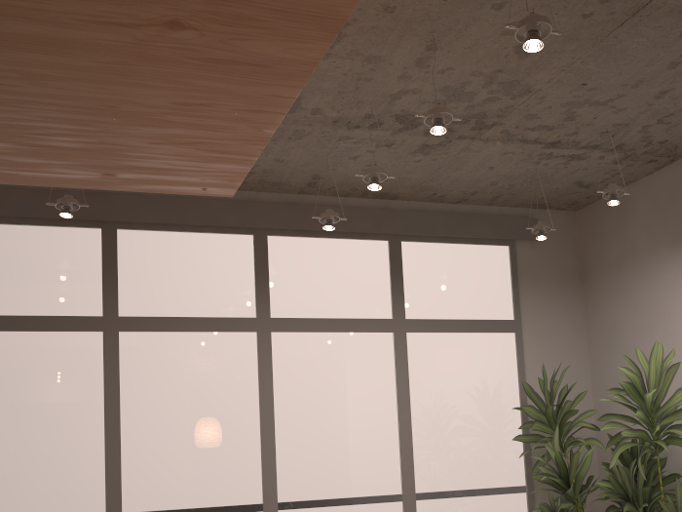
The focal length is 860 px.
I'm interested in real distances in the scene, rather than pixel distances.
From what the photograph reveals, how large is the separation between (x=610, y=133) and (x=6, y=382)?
403 centimetres

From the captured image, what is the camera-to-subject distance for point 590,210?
6.86m

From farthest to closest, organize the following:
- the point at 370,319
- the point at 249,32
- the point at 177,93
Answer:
the point at 370,319 → the point at 177,93 → the point at 249,32

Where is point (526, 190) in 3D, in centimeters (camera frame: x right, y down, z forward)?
(138, -48, 645)

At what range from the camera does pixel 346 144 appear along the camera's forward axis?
212 inches

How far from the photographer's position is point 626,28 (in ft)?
13.4

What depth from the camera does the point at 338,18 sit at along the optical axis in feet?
7.59

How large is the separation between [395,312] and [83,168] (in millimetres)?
3367

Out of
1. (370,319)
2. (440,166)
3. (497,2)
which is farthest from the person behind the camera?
(370,319)

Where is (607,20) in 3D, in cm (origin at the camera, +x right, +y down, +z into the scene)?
(121, -106, 401)

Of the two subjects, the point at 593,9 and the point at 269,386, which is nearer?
the point at 593,9

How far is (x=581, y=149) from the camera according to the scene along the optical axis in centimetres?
564

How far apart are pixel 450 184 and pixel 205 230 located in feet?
5.80

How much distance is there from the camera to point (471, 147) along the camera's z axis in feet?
18.1

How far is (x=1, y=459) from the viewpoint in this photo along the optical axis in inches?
207

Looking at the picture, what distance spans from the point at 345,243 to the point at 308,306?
0.56m

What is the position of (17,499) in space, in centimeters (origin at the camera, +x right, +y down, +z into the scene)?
(-200, 150, 523)

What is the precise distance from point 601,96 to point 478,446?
2.74 metres

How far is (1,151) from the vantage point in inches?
123

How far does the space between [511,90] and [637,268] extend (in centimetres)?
222

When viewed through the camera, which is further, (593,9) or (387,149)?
(387,149)

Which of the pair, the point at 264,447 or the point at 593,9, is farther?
the point at 264,447

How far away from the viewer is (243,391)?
5.83 meters
